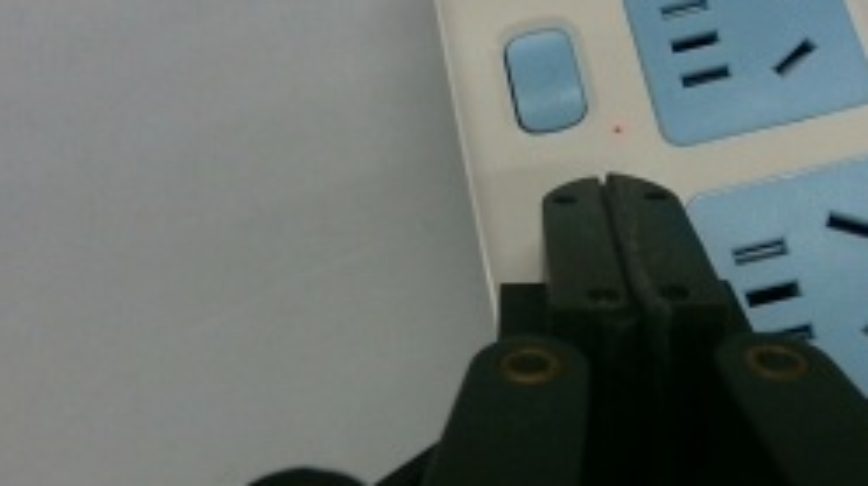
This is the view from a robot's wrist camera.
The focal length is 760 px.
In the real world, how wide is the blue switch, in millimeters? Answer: 11
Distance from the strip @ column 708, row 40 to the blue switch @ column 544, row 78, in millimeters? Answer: 27
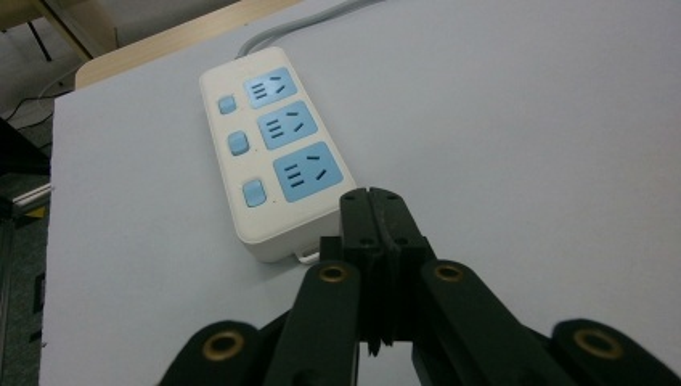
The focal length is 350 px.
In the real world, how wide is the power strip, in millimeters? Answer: 70
